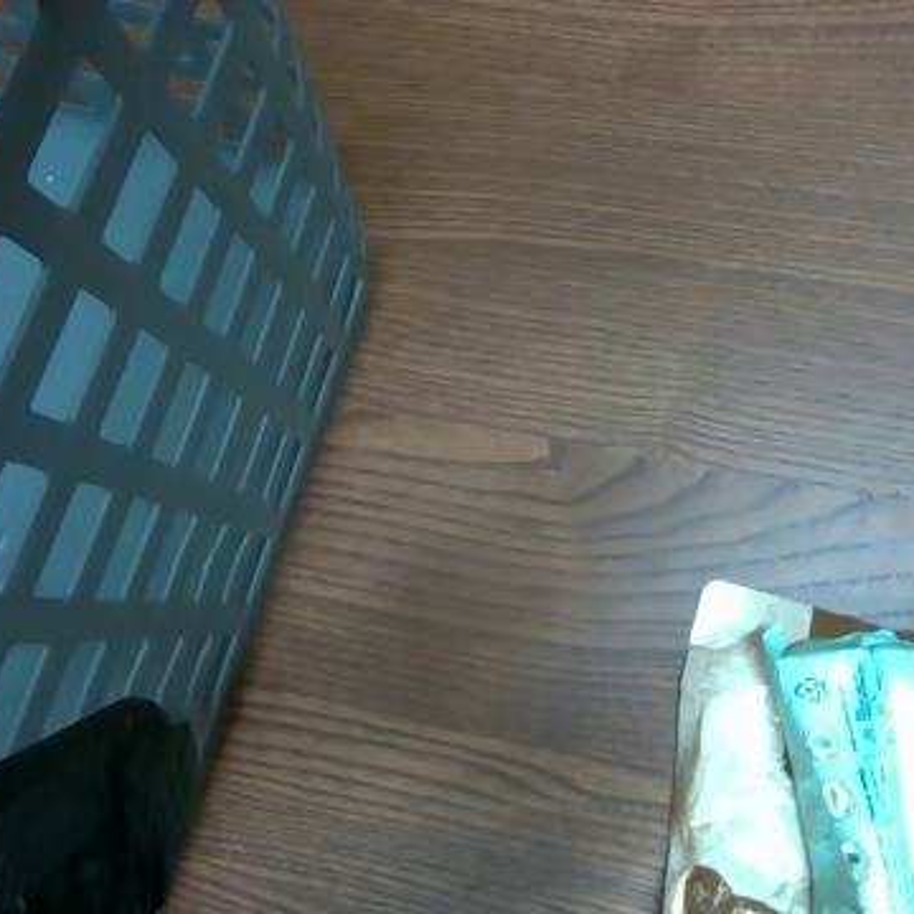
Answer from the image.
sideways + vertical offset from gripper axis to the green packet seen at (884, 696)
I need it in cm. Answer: 10.8 centimeters right and 12.7 centimeters down
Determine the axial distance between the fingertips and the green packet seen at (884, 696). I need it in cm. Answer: About 14.9 centimeters
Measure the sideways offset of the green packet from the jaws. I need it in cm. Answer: 10.8 centimeters right
